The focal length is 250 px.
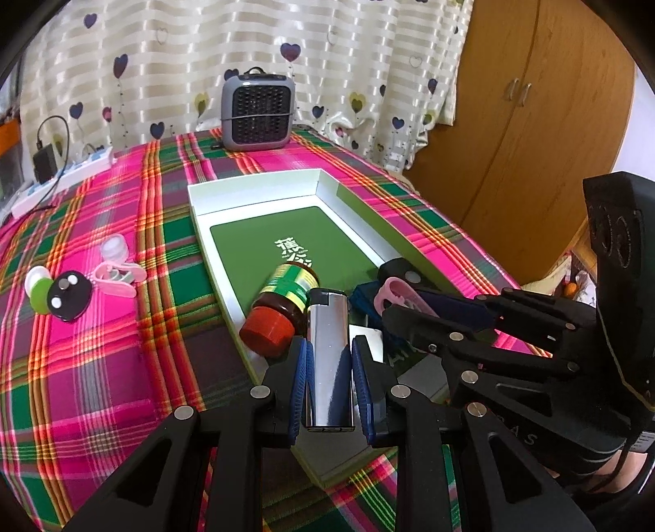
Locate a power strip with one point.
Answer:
[62,180]

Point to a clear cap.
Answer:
(114,250)

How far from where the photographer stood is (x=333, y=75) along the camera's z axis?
0.59 metres

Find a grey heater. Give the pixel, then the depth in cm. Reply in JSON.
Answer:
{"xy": [258, 113], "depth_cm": 31.8}

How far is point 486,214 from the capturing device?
787 mm

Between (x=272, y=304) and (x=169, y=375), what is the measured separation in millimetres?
80

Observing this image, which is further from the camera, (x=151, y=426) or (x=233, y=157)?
(x=233, y=157)

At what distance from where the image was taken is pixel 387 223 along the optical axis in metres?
0.21

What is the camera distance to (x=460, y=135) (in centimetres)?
75.5

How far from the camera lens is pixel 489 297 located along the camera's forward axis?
13.4 centimetres

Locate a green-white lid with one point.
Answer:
[37, 289]

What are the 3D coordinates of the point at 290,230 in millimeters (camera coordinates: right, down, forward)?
(-33, -44, 230)

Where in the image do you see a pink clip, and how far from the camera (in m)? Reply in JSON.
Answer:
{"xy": [119, 278], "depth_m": 0.146}

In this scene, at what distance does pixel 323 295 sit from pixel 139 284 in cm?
14.8

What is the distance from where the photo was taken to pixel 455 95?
68.6cm

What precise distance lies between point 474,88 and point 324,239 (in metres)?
0.94

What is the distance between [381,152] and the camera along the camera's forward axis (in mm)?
897

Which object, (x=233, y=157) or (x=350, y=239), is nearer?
(x=350, y=239)

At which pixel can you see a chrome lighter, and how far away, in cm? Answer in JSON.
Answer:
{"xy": [330, 360], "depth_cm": 11.2}

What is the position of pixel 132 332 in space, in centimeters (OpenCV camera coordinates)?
(-13.4, 3.8, 13.3)

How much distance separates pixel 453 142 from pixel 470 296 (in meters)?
0.87

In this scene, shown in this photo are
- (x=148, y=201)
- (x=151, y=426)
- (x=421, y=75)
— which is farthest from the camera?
(x=421, y=75)

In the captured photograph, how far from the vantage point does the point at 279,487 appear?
0.10 m
